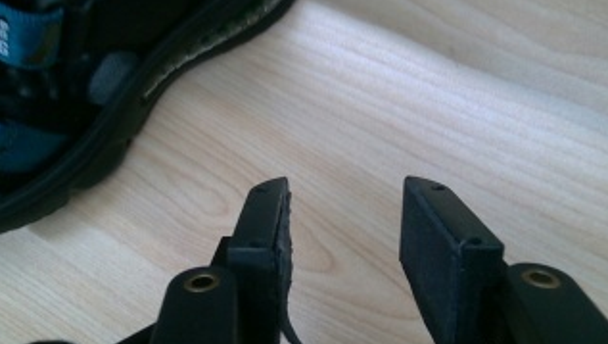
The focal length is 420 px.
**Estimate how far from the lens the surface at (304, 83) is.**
181 millimetres

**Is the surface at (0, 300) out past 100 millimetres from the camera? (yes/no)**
yes

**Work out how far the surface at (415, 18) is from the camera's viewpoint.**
180 millimetres

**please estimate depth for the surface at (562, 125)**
166 millimetres

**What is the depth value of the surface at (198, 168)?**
180 millimetres

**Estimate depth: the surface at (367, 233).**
168 millimetres

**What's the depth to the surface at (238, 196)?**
176 millimetres

